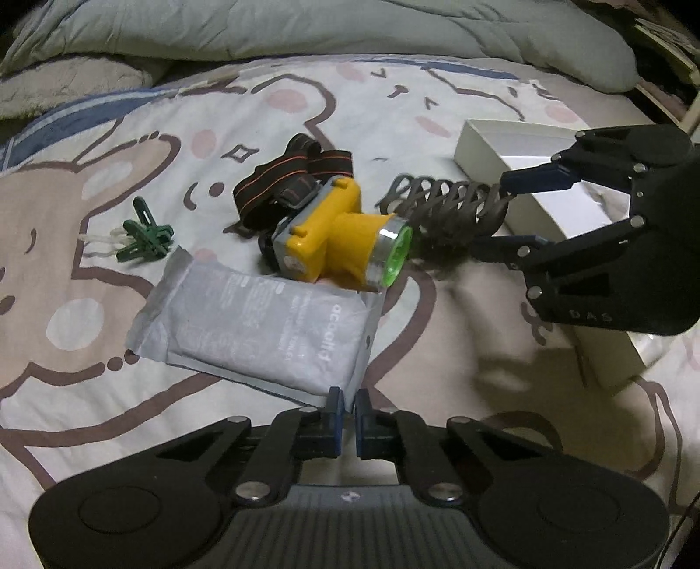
Please report the distance between the lens and the printed bedsheet at pixel (109, 394). Answer: 16.6 centimeters
Looking at this photo, what's the depth of the green clips at pixel (144, 239)? Answer: 20.7 centimeters
Going by depth from the camera, is the white box at pixel (524, 136) the nearer one relative to the grey foil pouch at pixel (257, 333)? Answer: Nope
Depth comparison between the point at (339, 315) and the point at (405, 158): which is farther? Answer: The point at (405, 158)
At what distance from the camera does the point at (173, 364) appear? Answer: 18.2 centimeters
The printed bedsheet at pixel (109, 394) is how far from the white box at pixel (524, 136)? Answer: 46.7 centimeters
